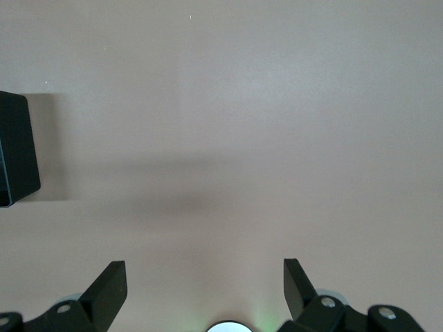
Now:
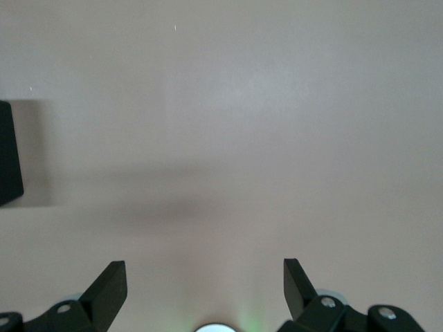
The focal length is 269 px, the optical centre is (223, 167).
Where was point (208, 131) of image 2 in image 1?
[224, 124]
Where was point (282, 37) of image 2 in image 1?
[303, 25]
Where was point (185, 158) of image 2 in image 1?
[200, 153]
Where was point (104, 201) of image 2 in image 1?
[119, 196]
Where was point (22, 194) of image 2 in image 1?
[39, 188]
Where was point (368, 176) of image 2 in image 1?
[394, 172]
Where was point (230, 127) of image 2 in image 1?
[247, 121]
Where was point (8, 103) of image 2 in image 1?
[24, 97]
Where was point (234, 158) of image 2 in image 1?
[251, 153]
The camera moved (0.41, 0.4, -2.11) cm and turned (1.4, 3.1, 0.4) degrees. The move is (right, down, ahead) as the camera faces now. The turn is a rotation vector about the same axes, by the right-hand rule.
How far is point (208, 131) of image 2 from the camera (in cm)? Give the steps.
Match in image 1: (224, 124)
Lens distortion: small
Corrected for the turn = (224, 124) rotated by (-1.4, -3.1, -0.4) degrees = (209, 131)
Disparity in x = 209 − 208 = 1 px, too small to triangulate
Depth ≈ 61.9 cm
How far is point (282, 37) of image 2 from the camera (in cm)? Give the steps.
Match in image 1: (303, 25)
Lens distortion: small
Corrected for the turn = (303, 25) rotated by (-1.4, -3.1, -0.4) degrees = (286, 35)
Disparity in x = 286 − 282 = 4 px, too small to triangulate
Depth ≈ 58.6 cm
